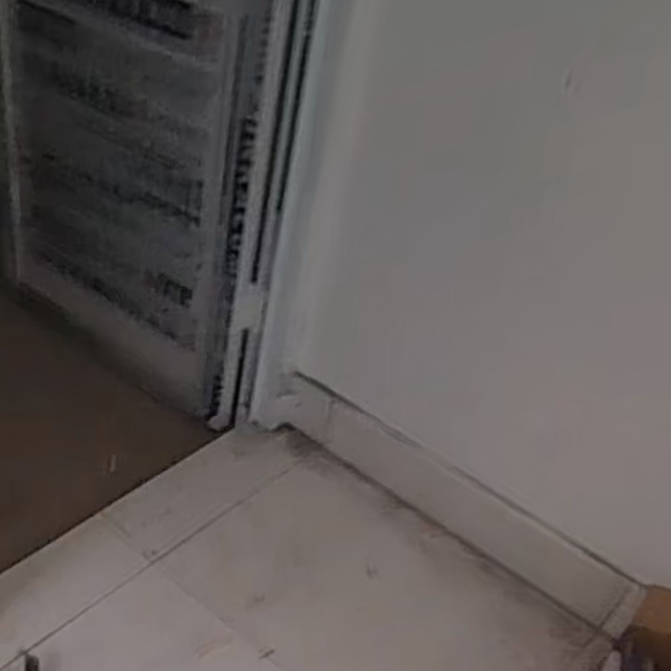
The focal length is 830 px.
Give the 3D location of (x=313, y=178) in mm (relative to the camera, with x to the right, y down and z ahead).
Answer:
(-40, -204, 1215)

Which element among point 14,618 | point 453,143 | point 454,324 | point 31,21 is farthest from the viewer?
point 31,21

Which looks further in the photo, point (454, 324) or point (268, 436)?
point (268, 436)

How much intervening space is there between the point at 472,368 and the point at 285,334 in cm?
29.3

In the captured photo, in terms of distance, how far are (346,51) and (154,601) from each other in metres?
0.73

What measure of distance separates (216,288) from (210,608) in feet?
1.70

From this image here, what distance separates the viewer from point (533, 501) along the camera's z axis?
47.17 inches

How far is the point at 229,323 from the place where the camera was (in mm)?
1351

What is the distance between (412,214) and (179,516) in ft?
1.69

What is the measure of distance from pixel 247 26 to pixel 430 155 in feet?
0.92

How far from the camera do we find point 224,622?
1.01 m

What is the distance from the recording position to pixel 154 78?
4.158 feet

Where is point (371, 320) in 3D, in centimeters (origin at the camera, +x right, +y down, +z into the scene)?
(4.5, -1.4, 128.3)

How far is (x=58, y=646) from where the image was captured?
95.3 centimetres

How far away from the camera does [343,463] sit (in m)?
1.33

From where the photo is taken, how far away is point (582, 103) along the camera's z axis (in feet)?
3.19

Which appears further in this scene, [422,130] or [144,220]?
[144,220]

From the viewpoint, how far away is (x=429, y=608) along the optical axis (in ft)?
3.71

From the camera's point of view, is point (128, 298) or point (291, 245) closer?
point (291, 245)

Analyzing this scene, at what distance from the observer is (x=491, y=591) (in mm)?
1157

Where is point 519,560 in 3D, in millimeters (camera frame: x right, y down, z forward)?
(252, 318, 1192)

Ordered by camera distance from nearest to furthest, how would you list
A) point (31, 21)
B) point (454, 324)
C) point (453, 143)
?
1. point (453, 143)
2. point (454, 324)
3. point (31, 21)

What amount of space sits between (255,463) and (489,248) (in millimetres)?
454
